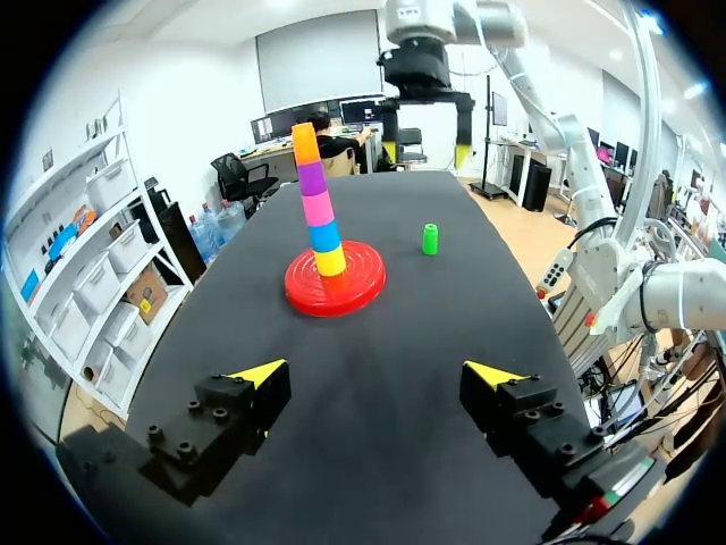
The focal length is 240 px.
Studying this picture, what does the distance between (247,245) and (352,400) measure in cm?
46.5

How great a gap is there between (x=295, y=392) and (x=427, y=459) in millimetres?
167

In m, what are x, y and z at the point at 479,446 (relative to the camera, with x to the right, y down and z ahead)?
(0.107, 0.173, 0.182)

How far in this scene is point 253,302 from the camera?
1.235 ft

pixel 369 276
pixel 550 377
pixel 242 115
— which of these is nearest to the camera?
pixel 550 377

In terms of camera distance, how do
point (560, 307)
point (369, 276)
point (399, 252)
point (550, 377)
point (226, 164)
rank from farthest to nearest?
point (226, 164) → point (560, 307) → point (399, 252) → point (369, 276) → point (550, 377)

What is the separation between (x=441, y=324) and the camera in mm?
316

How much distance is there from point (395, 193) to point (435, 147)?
2.859 m

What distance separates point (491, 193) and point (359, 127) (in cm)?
182.1

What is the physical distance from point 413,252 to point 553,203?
11.174ft

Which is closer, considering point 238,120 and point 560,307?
point 560,307

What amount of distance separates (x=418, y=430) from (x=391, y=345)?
0.116 meters

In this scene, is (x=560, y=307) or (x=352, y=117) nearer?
(x=560, y=307)

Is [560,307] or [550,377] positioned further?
[560,307]

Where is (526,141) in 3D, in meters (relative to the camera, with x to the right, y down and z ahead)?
(1.914, -1.705, 2.184)

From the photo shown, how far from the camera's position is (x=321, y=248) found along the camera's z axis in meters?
0.348

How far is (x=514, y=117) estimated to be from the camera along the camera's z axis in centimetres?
236.0

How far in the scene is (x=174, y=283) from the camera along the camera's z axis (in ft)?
4.387

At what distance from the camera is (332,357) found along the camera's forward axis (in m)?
0.289

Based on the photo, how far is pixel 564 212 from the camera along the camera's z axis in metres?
2.352

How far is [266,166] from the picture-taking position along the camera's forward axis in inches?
95.82

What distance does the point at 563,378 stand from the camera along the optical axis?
215 millimetres

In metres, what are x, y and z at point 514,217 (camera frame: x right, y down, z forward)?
(1.529, -0.654, 2.230)
